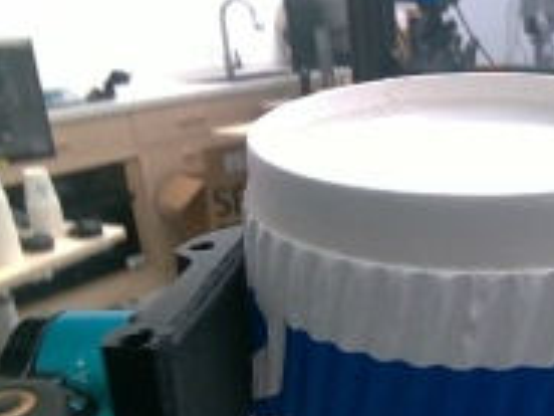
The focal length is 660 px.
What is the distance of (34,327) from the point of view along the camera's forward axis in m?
0.092

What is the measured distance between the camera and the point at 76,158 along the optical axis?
279.9 cm

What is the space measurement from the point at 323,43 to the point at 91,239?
1.645 meters

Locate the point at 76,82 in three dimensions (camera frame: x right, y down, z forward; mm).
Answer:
(-881, -560, 3286)

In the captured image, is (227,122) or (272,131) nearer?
(272,131)

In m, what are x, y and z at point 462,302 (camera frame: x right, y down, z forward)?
(0.019, 0.010, 0.065)

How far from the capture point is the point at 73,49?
10.729 feet

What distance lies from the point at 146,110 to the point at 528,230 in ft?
9.814

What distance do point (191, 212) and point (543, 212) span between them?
2843 mm

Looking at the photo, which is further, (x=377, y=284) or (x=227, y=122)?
(x=227, y=122)

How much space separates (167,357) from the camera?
73 millimetres

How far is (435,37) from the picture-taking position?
1327 mm

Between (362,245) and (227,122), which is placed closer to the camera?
(362,245)

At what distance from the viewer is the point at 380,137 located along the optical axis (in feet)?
0.290

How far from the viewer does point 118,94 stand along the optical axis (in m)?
3.051

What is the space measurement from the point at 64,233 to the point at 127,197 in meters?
1.203

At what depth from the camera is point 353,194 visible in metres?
0.069

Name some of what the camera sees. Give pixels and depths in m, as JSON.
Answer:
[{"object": "top cup", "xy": [486, 399], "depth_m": 0.066}]
